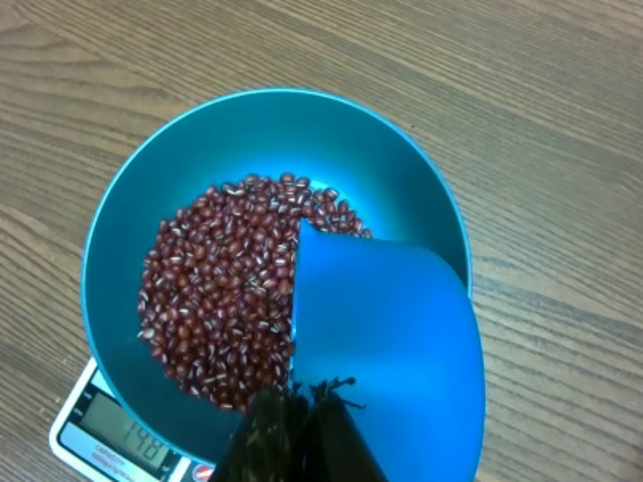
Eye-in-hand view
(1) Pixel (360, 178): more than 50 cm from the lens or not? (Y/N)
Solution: N
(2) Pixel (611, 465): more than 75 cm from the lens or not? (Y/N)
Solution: N
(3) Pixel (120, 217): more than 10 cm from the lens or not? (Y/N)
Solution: Y
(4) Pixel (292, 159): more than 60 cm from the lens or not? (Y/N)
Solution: N
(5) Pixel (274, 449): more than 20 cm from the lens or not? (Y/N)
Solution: N
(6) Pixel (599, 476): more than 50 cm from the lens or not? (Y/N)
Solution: N
